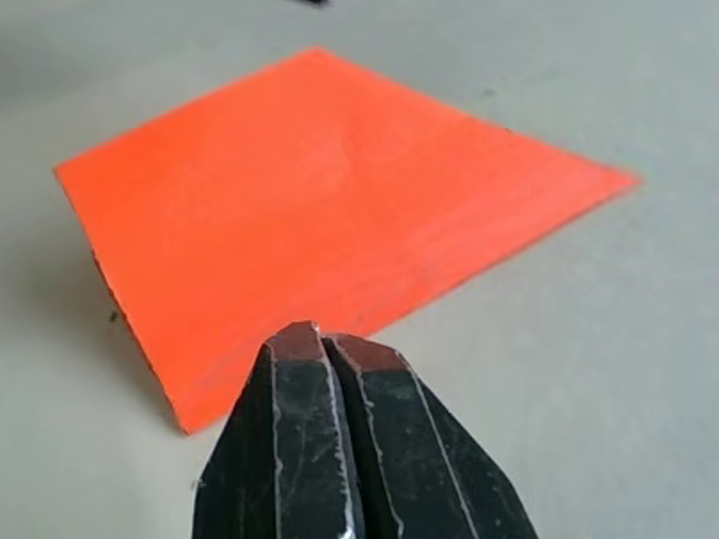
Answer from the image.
Q: How far away does the spot at (575, 278) sit from the point where this was shot?
[A] 11.0 centimeters
[B] 36.4 centimeters
[C] 6.1 centimeters
[D] 20.0 centimeters
A: [D] 20.0 centimeters
Q: Can you tell how far the spot at (577, 385) is from the camera?
[A] 18.1 centimeters
[B] 8.6 centimeters
A: [A] 18.1 centimeters
Q: If I'm looking through this camera, how far away is the spot at (219, 125)?
[A] 10.6 centimeters
[B] 40.3 centimeters
[C] 20.7 centimeters
A: [C] 20.7 centimeters
